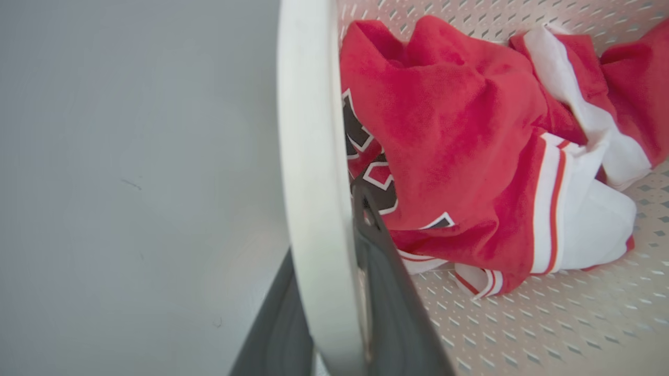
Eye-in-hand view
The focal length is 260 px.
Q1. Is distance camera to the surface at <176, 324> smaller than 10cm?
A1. Nope.

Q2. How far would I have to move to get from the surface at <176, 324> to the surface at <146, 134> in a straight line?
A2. 16.1cm.

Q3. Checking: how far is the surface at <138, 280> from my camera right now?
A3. 20.5cm.

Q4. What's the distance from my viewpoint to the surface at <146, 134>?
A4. 20.4cm.

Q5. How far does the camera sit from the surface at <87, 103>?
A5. 20.0cm.

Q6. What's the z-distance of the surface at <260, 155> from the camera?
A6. 21.2cm.

